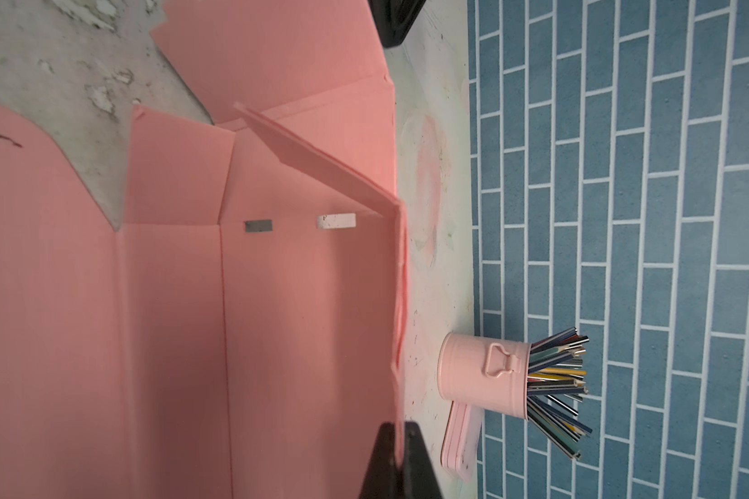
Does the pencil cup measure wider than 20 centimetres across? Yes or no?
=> No.
